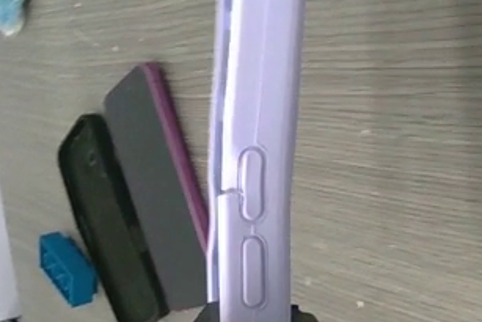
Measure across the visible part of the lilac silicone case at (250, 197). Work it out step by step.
True span ≈ 1.2 cm
Endpoints: (215, 196), (289, 199)
Span in the image = √((289 - 215)² + (199 - 196)²) = 74 px
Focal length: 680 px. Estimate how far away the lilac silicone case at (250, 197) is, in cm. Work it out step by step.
Distance from the camera = focal length · true span / span in the image = 680 · 1.2 / 74 = 11.0 cm
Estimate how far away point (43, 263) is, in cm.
56.8
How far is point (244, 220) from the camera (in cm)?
11.2
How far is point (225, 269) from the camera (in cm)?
11.3
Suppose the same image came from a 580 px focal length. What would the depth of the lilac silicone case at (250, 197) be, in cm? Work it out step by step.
Distance from the camera = focal length · true span / span in the image = 580 · 1.2 / 74 = 9.4 cm
